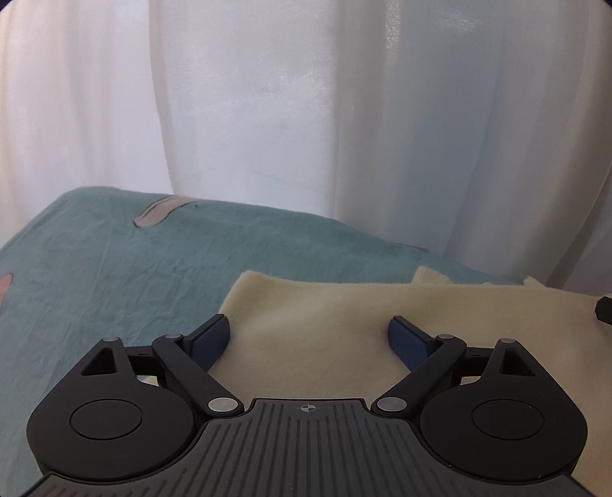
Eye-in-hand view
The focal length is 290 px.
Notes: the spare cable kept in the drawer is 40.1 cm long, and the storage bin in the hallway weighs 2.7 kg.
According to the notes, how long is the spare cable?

40.1 cm

In this picture, how far from the camera is the teal sheet located at (115, 275)? No need to be exact.

about 8 inches

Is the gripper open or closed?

The gripper is open.

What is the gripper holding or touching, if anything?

It isn't clearly holding anything, but its fingertips are at a cream-coloured cloth and may be touching it.

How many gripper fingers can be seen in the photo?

Two gripper fingers can be seen.

